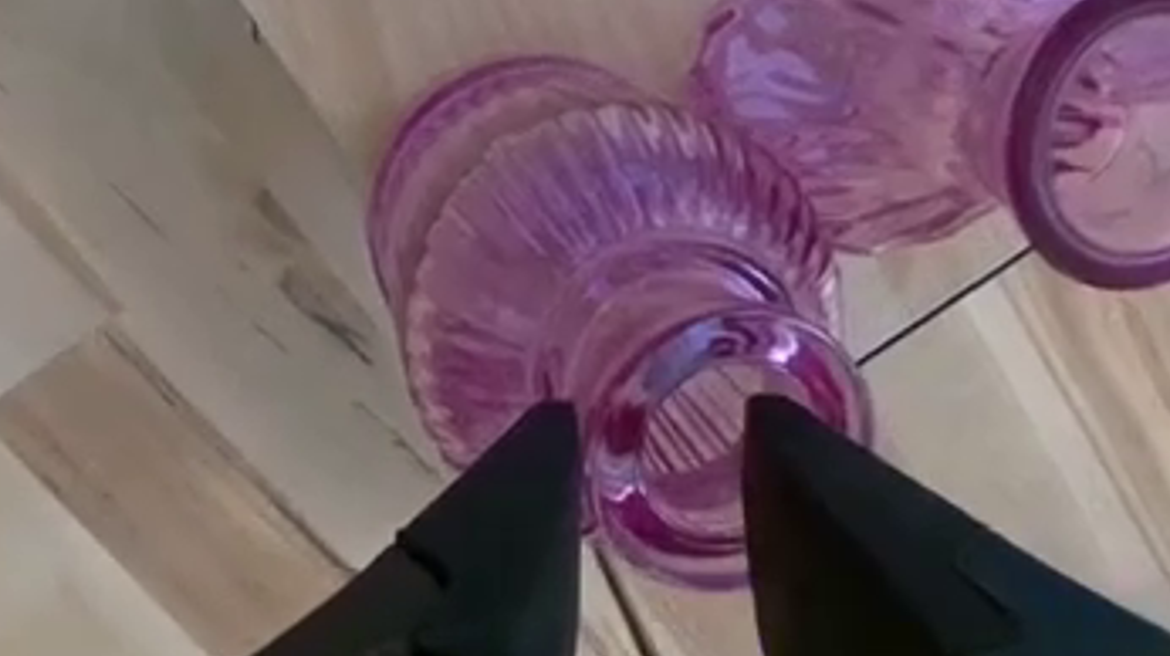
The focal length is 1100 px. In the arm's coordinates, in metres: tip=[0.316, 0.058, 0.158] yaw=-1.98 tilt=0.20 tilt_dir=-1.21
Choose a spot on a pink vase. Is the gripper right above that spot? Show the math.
Pink vase: pixel (603, 258)
Spot straight below the gripper: (659, 431)
Gap right in the picture ≈ -0.002 m
Gap up in the picture ≈ 0.012 m
Picture right, in the arm's axes = (cos(yaw), sin(yaw)) = (cos(-1.98), sin(-1.98)) = (-0.398, -0.917)
Picture up, in the arm's axes = (-sin(yaw), cos(yaw)) = (0.917, -0.398)
Move = gap right × picture right + gap up × picture up = -0.002 × (-0.398, -0.917) + 0.012 × (0.917, -0.398) = (0.012, -0.003) m
Goal = tip + move = (0.316, 0.058) + (0.012, -0.003) = (0.328, 0.055) m
Distance to move = √(0.012² + (-0.003)²) = 0.012 m
Lined up (within 0.02 m)? 0.012 < 0.02, so yes
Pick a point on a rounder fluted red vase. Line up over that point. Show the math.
Rounder fluted red vase: pixel (853, 65)
Spot straight below the gripper: (659, 431)
Gap right in the picture ≈ 0.056 m
Gap up in the picture ≈ 0.033 m
Picture right, in the arm's axes = (cos(yaw), sin(yaw)) = (cos(-1.98), sin(-1.98)) = (-0.398, -0.917)
Picture up, in the arm's axes = (-sin(yaw), cos(yaw)) = (0.917, -0.398)
Move = gap right × picture right + gap up × picture up = 0.056 × (-0.398, -0.917) + 0.033 × (0.917, -0.398) = (0.008, -0.064) m
Goal = tip + move = (0.316, 0.058) + (0.008, -0.064) = (0.324, -0.006) m
Distance to move = √(0.008² + (-0.064)²) = 0.064 m
Lined up before moving (within 0.02 m)? 0.064 ≥ 0.02, so no
